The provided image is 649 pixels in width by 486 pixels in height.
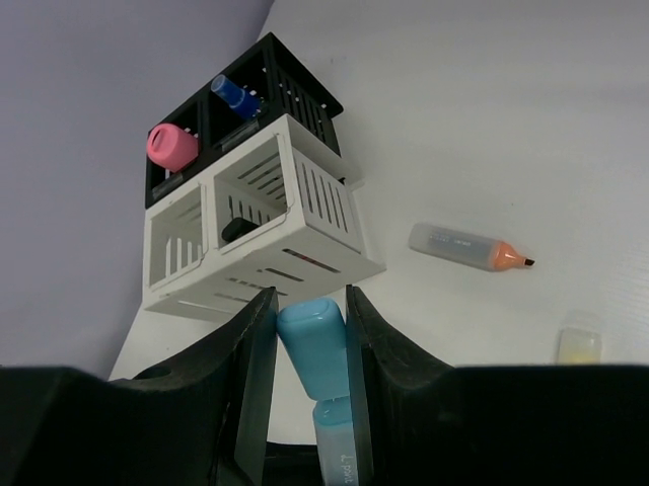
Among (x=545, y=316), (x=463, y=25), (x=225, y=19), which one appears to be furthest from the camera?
(x=225, y=19)

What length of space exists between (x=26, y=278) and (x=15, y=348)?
9.4 centimetres

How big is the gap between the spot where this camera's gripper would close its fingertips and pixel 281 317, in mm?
15

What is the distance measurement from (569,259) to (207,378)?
297 millimetres

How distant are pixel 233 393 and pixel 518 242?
0.298 metres

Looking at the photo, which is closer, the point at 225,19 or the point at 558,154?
the point at 558,154

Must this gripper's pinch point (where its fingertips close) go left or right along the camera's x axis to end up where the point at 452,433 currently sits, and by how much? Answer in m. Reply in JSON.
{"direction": "right", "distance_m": 0.016}

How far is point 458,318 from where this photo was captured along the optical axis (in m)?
0.323

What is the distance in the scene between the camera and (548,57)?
34.9 cm

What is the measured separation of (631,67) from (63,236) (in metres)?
0.630

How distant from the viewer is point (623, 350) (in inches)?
10.12

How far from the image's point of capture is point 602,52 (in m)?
0.323

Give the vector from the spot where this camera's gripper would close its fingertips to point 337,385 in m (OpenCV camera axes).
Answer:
(0.009, 0.034, 0.005)

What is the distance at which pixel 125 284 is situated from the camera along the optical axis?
596mm

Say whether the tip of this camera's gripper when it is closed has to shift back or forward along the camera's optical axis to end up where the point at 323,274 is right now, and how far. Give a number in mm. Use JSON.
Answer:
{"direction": "forward", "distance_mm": 209}

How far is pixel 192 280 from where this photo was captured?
32.8 cm

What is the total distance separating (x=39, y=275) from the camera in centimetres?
51.0

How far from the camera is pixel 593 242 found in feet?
0.935

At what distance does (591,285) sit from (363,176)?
23.1 centimetres

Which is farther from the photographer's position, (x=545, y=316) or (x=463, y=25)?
(x=463, y=25)

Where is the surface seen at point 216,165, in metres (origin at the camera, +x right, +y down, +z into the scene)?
(-0.098, -0.072, 0.356)

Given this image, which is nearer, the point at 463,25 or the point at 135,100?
the point at 463,25

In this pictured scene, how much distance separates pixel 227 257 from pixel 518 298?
224 millimetres

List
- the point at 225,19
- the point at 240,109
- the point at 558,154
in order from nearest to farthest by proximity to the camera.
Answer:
1. the point at 558,154
2. the point at 240,109
3. the point at 225,19

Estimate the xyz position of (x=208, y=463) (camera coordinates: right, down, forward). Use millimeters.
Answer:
(-19, 35, 64)

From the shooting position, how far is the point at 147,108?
0.556m

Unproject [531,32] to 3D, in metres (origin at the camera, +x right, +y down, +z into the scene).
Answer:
(0.189, -0.197, 0.365)
